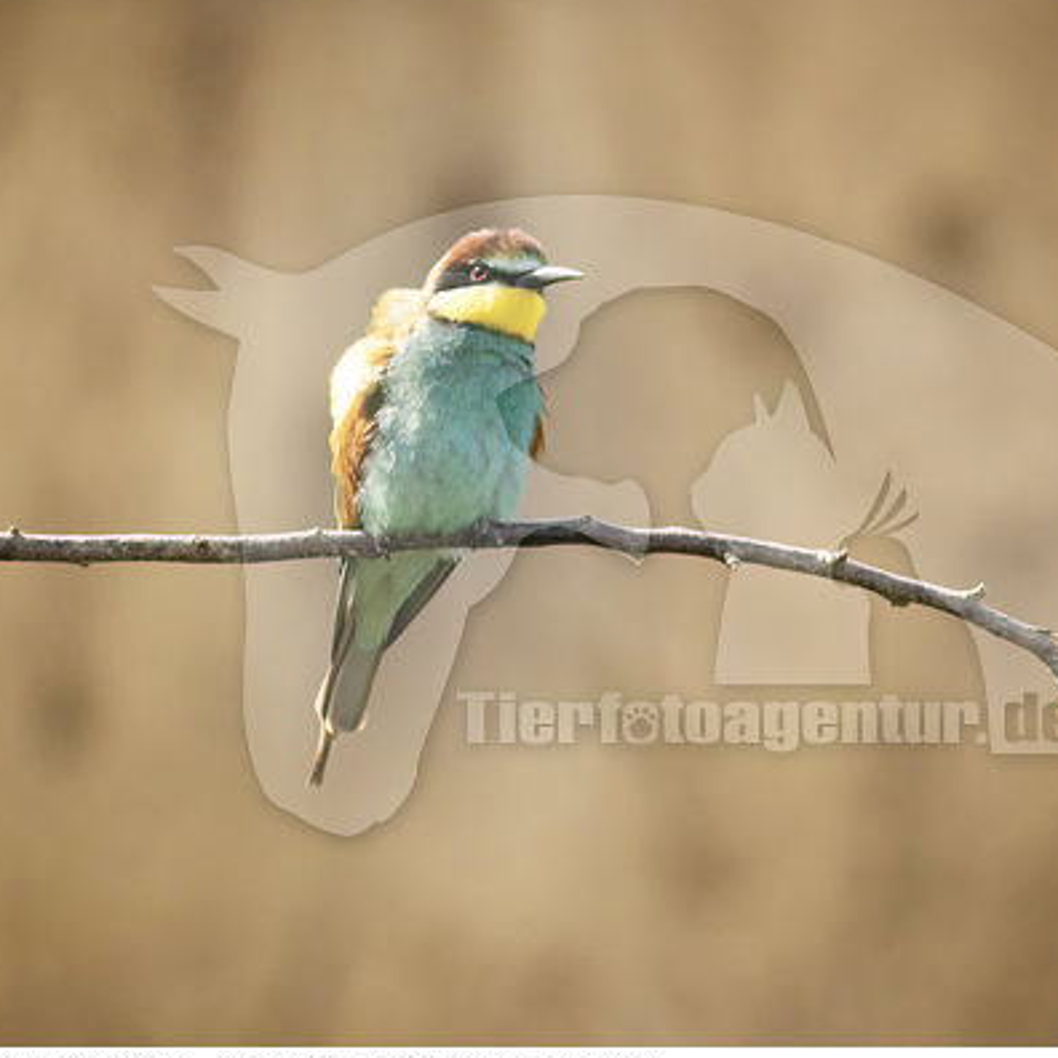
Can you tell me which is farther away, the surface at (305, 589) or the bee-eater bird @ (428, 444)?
The surface at (305, 589).
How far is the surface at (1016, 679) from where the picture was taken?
Around 1139 millimeters.
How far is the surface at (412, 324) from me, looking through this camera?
Around 854 millimeters.
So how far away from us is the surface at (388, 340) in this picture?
Around 858 millimeters.
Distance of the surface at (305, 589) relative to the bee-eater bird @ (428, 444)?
Around 227 millimeters.
